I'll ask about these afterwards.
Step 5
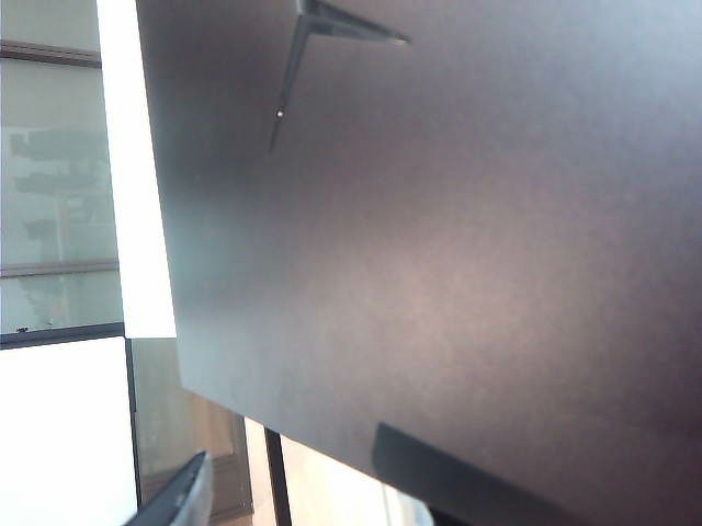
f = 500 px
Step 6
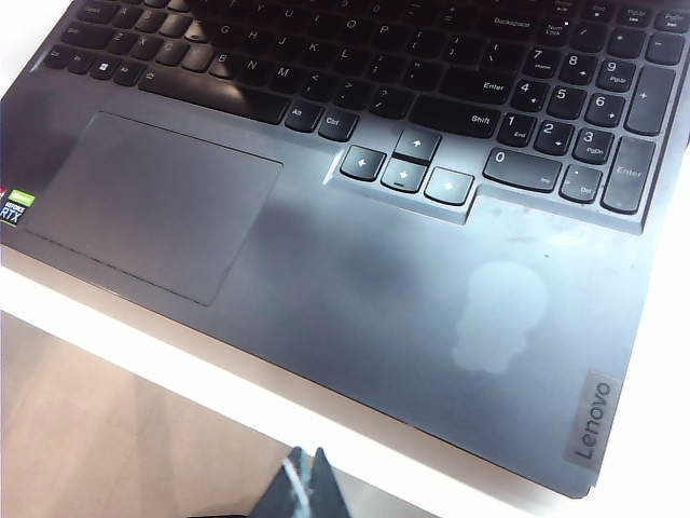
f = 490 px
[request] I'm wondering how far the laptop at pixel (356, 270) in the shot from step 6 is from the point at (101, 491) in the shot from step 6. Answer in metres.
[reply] 0.84
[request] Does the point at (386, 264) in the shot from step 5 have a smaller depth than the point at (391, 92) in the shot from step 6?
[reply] yep
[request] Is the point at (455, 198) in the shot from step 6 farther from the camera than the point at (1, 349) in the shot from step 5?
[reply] nope
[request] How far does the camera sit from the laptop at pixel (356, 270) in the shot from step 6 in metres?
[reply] 0.21
